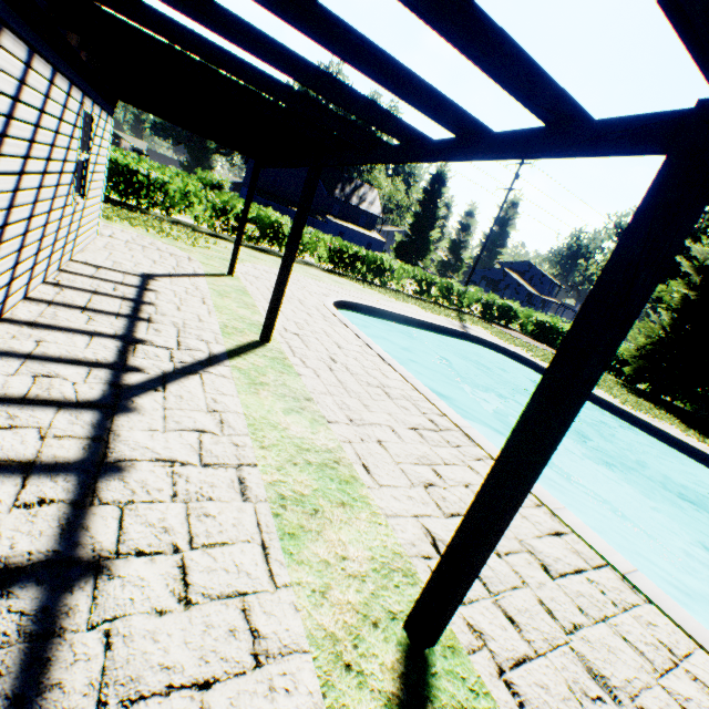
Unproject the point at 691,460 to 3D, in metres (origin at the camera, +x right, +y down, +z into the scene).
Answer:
(10.10, 3.17, 10.62)

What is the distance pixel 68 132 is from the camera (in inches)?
196

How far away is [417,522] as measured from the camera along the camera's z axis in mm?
3199

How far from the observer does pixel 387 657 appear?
2049mm

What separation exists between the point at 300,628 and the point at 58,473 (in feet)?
6.20

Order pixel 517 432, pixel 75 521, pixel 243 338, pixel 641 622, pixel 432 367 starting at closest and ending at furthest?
pixel 517 432 < pixel 75 521 < pixel 641 622 < pixel 243 338 < pixel 432 367

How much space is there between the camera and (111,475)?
99.2 inches

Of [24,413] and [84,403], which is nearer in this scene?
[24,413]

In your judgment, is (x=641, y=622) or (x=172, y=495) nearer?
(x=172, y=495)

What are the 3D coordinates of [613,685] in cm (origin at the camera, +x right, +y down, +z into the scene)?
(174, 223, 239)

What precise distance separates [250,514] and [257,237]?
1749cm

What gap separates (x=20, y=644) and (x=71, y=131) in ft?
20.6

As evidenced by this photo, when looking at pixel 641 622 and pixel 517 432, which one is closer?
pixel 517 432

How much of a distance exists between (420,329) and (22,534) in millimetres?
14132

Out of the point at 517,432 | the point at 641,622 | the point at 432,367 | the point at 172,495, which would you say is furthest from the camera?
the point at 432,367

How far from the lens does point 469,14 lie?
1.56 m

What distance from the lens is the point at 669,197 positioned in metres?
1.41

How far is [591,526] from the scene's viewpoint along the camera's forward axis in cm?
936

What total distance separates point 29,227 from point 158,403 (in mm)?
2876

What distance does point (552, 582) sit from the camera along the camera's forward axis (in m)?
3.10

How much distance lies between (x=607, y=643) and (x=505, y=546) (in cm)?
90

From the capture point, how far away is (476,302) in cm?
2630

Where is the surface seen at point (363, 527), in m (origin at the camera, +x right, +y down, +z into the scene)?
(0.08, 1.43, 2.92)
